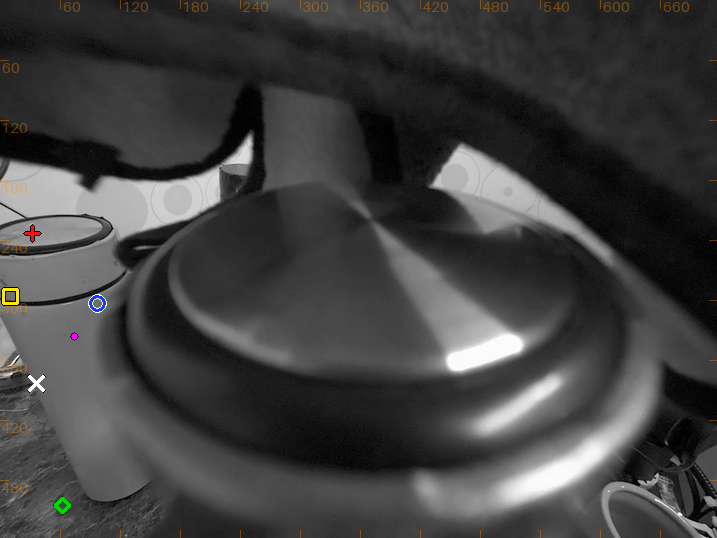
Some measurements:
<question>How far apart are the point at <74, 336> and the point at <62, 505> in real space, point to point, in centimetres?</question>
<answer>Roughly 17.6 centimetres.</answer>
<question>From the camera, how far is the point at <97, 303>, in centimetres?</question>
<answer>It's roughly 19.2 centimetres from the lens.</answer>
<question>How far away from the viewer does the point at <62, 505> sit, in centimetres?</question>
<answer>Close to 25.5 centimetres.</answer>
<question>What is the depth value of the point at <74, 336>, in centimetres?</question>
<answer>Close to 18.9 centimetres.</answer>
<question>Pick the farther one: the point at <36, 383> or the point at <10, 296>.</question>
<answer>the point at <36, 383></answer>
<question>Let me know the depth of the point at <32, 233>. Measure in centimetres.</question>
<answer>It's roughly 18.1 centimetres from the lens.</answer>
